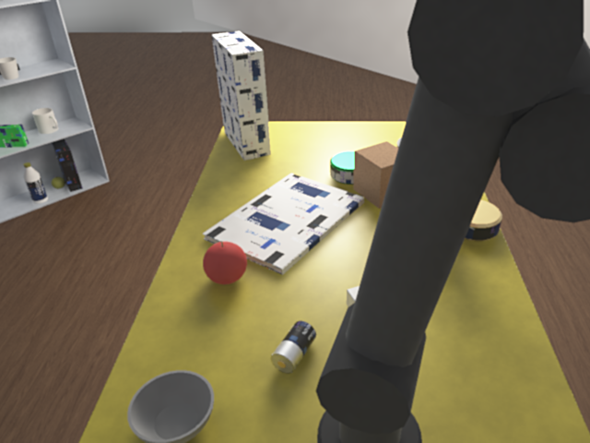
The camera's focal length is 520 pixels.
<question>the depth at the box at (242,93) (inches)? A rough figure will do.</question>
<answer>41in</answer>
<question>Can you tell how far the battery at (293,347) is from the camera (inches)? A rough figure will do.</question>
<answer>25in</answer>
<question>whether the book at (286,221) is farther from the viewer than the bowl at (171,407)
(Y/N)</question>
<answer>Y</answer>
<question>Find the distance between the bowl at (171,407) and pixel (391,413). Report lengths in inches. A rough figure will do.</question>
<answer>11in</answer>
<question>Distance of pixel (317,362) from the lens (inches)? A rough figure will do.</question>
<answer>26in</answer>
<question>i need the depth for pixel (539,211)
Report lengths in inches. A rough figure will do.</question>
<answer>12in</answer>
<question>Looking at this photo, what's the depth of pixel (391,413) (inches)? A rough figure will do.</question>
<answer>17in</answer>
